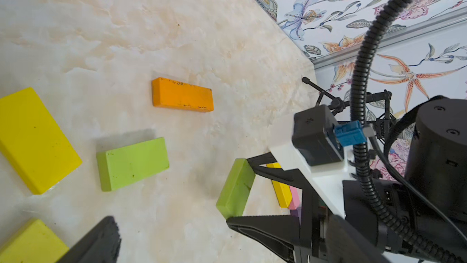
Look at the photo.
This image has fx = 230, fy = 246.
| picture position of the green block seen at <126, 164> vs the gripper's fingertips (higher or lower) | Higher. |
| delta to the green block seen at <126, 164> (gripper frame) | Left by 8.2cm, then down by 4.7cm, then forward by 8.9cm. |
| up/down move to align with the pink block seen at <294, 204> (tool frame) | Down by 27.7cm. |
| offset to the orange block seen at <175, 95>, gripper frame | Left by 5.3cm, then down by 2.5cm, then forward by 16.7cm. |
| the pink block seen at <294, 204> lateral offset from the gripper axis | Right by 13.4cm. |
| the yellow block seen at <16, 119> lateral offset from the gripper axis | Left by 13.0cm. |
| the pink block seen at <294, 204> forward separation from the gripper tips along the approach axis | 24.3cm. |
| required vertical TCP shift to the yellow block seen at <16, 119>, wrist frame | Up by 1.1cm. |
